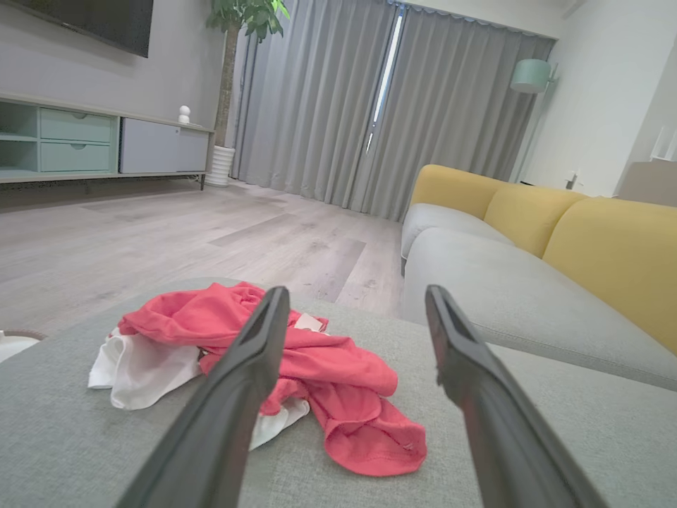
(1) Camera distance of pixel (238, 300)?
Solution: Approximately 12.3 inches.
(2) Camera distance of pixel (580, 361)?
Solution: Approximately 24.5 inches.
(3) Camera distance of pixel (109, 443)?
Solution: Approximately 8.7 inches.
